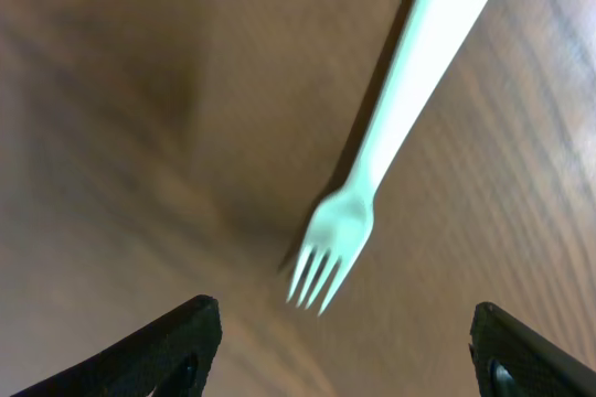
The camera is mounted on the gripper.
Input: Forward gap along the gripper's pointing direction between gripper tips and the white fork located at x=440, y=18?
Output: 6.5 cm
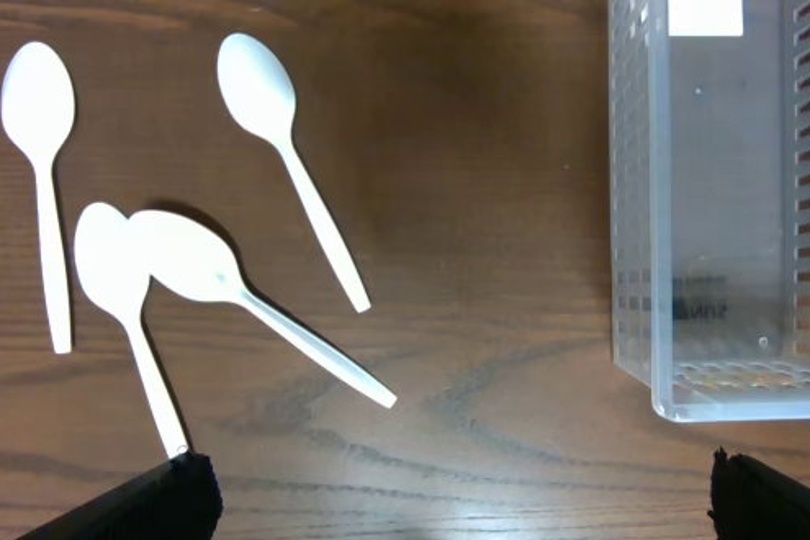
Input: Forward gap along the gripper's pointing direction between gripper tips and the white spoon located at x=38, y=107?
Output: 22.8 cm
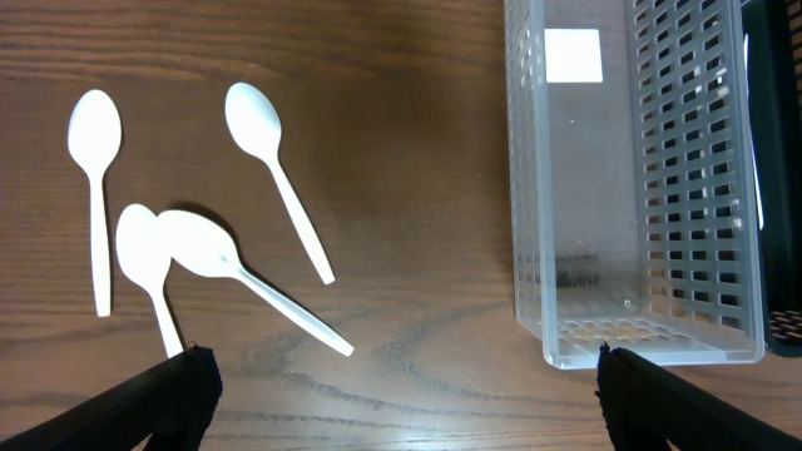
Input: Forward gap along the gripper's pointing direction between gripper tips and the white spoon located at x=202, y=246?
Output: 18.9 cm
